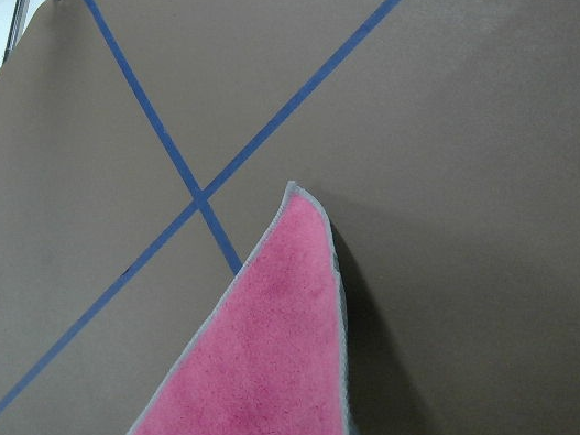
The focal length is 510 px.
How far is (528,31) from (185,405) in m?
0.338

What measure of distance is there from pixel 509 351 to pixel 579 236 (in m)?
0.070

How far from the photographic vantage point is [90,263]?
1.552 feet

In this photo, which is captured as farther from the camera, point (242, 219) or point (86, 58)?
point (86, 58)

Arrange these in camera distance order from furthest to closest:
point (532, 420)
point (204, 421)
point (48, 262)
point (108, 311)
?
point (48, 262) → point (108, 311) → point (204, 421) → point (532, 420)

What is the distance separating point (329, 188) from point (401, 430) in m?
0.155

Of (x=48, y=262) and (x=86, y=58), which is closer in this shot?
(x=48, y=262)

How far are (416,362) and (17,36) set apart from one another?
0.834 m

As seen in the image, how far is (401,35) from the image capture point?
344mm

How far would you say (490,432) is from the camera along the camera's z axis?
0.861 feet

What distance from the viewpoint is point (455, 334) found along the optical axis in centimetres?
28.2

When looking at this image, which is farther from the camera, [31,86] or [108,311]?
[31,86]

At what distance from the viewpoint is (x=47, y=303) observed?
49.5 centimetres

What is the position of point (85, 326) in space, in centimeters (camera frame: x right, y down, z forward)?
(-18.1, 9.6, 45.7)

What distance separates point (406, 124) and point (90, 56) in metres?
0.387

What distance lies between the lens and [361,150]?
1.117ft

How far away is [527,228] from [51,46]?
0.568 metres

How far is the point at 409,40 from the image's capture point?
33.9 cm

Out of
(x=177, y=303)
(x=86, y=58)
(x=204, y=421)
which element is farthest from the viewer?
(x=86, y=58)

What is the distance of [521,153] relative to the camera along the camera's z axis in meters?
0.283

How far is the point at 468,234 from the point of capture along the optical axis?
28.9 centimetres

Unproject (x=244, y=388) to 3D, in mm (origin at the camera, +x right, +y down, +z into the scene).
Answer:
(-30, 115, 346)

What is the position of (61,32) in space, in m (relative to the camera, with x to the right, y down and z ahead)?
(-0.269, -0.218, 0.598)
